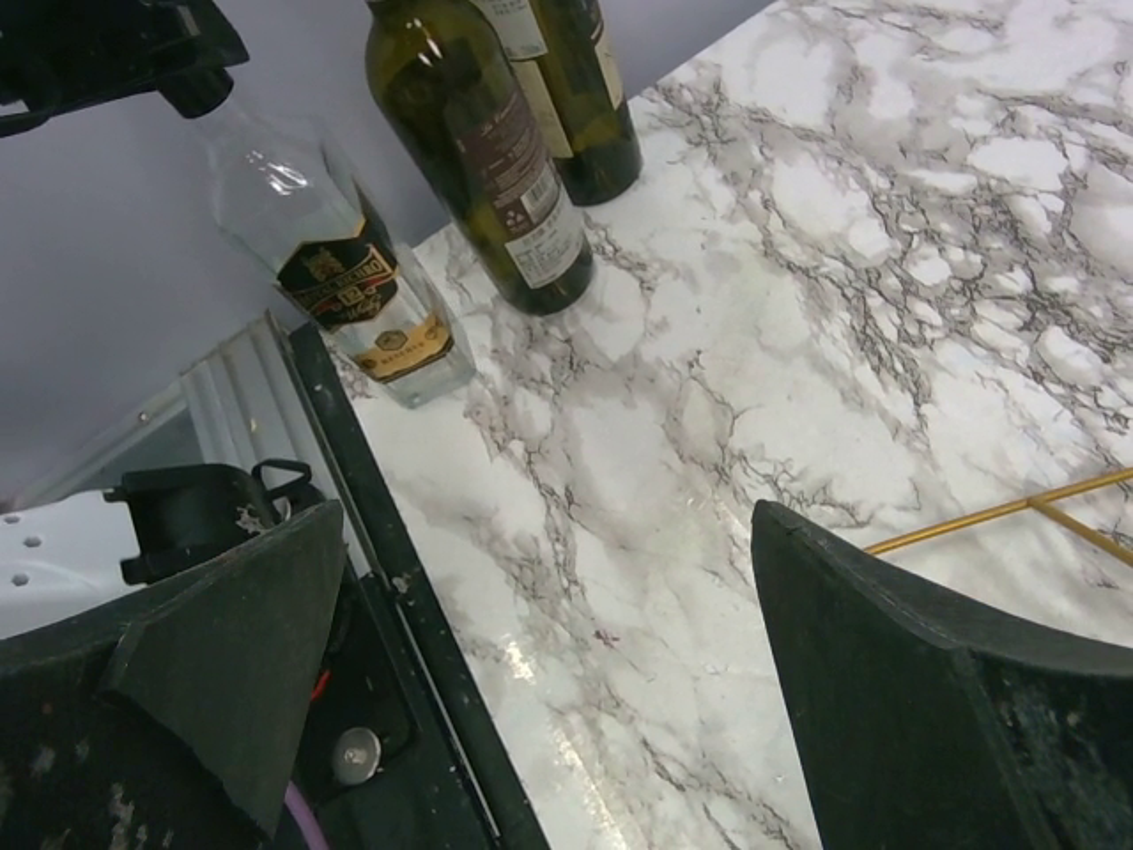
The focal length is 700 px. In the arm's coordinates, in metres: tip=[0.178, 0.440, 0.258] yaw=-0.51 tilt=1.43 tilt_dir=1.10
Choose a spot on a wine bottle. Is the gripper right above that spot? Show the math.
Wine bottle: pixel (443, 80)
Going straight down, the gripper lands at: (709, 710)
Gap right in the picture ≈ -0.071 m
Gap up in the picture ≈ 0.265 m
Picture right, in the arm's axes = (cos(yaw), sin(yaw)) = (cos(-0.51), sin(-0.51)) = (0.873, -0.488)
Picture up, in the arm's axes = (-sin(yaw), cos(yaw)) = (0.488, 0.873)
Move = gap right * picture right + gap up * picture up = -0.071 * (0.873, -0.488) + 0.265 * (0.488, 0.873) = (0.067, 0.266) m
New position = tip + move = (0.178, 0.440) + (0.067, 0.266) = (0.245, 0.706) m
Distance to move = sqrt(0.067^2 + 0.266^2) = 0.274 m
Lined up (within 0.02 m)? 0.274 >= 0.02, so no
